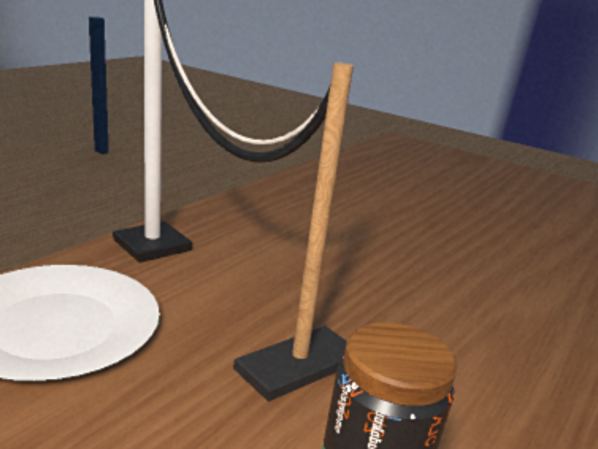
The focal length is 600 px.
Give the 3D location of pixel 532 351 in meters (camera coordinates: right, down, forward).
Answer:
(0.240, 0.132, 0.630)

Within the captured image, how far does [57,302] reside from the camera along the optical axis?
1.954 ft

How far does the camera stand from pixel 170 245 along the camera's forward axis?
28.43 inches

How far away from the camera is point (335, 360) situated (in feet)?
1.79

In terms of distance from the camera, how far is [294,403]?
1.658 feet

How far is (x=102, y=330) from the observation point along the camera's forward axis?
560 mm

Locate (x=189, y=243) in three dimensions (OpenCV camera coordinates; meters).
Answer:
(-0.137, 0.024, 0.738)

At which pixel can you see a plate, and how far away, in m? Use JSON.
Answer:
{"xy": [48, 322], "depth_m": 0.561}

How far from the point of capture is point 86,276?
634 mm

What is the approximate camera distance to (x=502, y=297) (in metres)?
0.73

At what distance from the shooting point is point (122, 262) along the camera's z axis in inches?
27.48

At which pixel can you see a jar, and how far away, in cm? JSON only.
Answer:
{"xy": [379, 443], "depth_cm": 32.0}
